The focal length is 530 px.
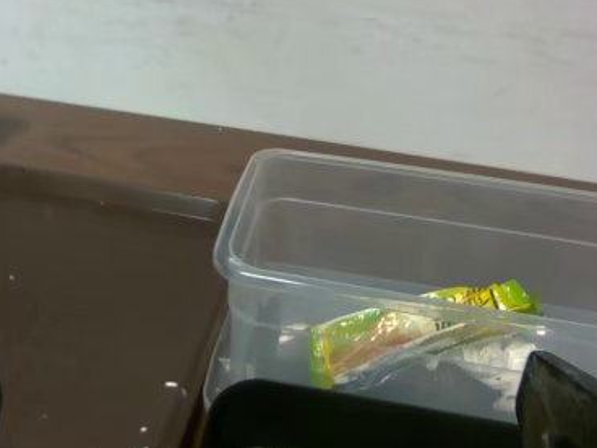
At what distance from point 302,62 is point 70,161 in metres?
0.265

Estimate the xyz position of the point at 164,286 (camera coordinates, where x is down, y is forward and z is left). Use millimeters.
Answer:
(44, 365, 94)

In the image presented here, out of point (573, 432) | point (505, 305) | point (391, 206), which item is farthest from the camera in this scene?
point (391, 206)

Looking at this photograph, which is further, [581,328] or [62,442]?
[62,442]

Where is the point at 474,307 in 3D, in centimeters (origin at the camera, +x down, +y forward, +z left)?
(3.5, 22.7, -7.2)

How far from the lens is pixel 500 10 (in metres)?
0.519

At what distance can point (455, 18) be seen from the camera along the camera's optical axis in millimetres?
528

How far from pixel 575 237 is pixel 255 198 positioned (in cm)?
20.3

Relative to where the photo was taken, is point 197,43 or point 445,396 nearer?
point 445,396

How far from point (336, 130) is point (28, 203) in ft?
1.098

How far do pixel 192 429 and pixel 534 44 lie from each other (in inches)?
18.81

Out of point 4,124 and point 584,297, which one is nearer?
point 584,297

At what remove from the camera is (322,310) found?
9.19 inches

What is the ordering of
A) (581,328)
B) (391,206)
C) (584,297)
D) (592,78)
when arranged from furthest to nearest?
1. (592,78)
2. (584,297)
3. (391,206)
4. (581,328)

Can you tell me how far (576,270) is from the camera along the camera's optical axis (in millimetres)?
356

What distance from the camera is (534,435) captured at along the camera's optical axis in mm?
95

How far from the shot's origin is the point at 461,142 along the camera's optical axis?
589 mm

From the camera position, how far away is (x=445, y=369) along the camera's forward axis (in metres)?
0.244

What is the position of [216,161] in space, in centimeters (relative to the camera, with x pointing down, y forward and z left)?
(-6.5, 54.0, 8.6)

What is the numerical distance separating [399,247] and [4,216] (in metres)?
0.312

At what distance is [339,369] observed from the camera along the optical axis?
9.94 inches

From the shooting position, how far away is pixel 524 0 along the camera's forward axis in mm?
512

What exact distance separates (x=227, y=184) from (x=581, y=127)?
0.369m
